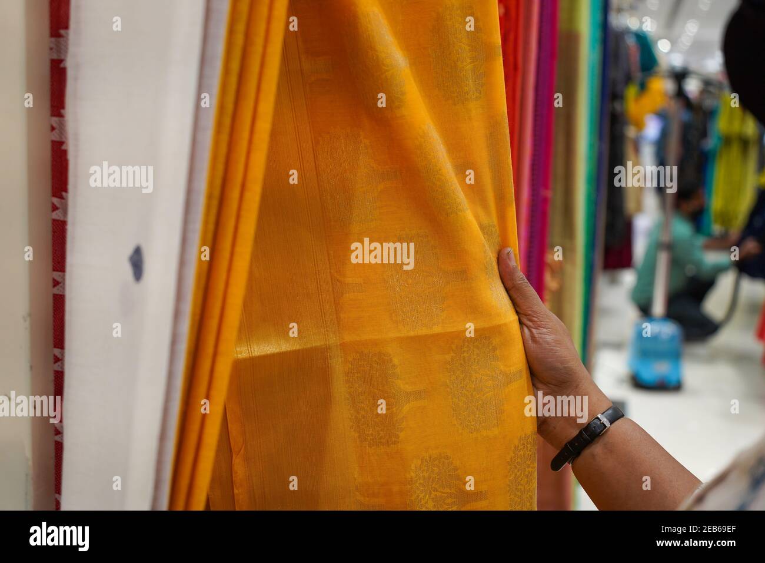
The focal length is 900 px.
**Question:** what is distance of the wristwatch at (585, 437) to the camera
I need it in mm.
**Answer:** approx. 605 millimeters

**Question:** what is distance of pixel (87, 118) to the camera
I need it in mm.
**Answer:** approx. 440 millimeters

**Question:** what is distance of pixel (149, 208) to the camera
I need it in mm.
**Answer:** approx. 434 millimeters

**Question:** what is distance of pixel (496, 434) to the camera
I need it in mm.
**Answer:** approx. 564 millimeters

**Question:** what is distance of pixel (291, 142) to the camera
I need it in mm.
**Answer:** approx. 556 millimeters

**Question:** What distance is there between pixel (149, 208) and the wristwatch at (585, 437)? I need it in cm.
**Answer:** approx. 33.3 centimeters

